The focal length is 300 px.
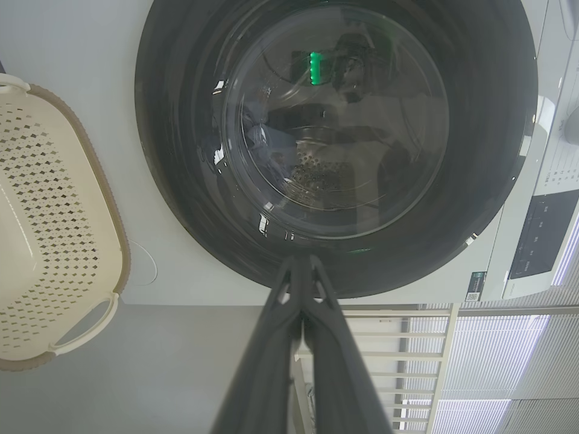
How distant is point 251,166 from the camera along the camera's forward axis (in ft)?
1.471

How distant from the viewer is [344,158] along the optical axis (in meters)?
0.420

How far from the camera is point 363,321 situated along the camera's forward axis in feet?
6.252

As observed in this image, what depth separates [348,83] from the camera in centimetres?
37.8

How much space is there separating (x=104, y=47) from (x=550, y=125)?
579 millimetres

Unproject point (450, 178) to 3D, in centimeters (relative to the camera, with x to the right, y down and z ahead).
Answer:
(21.4, -5.0, 37.3)

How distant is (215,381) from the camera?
1022mm

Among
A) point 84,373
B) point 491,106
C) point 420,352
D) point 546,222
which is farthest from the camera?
point 420,352

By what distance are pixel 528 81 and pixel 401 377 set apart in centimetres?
228.6

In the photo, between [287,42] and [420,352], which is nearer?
[287,42]

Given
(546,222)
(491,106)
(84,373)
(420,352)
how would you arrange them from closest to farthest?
(491,106) → (546,222) → (84,373) → (420,352)

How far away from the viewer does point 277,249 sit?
463mm

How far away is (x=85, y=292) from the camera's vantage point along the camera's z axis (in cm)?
44.4

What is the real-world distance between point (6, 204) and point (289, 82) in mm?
449

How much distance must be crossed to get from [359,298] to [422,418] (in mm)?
2589

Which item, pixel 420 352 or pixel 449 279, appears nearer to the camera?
pixel 449 279

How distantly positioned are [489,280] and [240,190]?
1.412 feet

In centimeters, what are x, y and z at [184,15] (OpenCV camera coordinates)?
(-11.3, -21.9, 33.3)

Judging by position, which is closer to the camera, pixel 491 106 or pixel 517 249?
pixel 491 106

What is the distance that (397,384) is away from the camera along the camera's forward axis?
2.104 meters

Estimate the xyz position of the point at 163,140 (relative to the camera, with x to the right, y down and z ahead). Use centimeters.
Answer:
(-16.2, -9.9, 39.9)

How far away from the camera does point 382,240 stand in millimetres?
434

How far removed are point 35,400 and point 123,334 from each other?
0.201 meters
